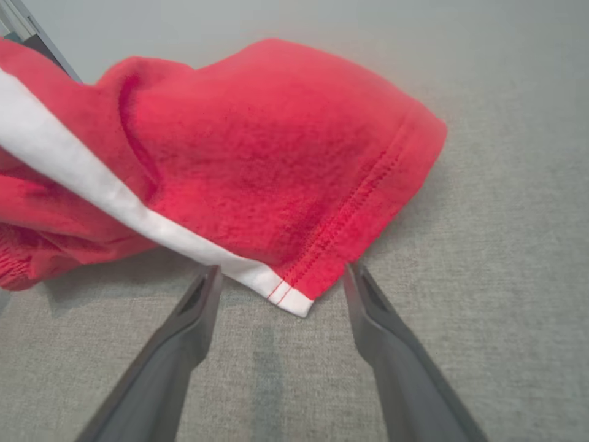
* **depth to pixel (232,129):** 126 millimeters
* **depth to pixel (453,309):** 114 millimeters
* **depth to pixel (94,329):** 167 millimeters
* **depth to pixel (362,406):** 104 millimeters
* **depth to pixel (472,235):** 131 millimeters
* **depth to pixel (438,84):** 217 millimeters
